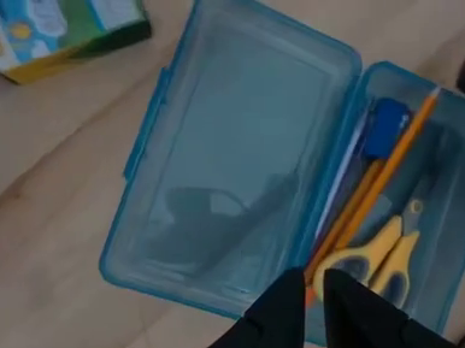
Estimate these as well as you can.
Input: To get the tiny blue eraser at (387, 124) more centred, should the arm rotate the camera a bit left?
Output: no
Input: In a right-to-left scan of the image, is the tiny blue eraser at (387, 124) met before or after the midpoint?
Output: before
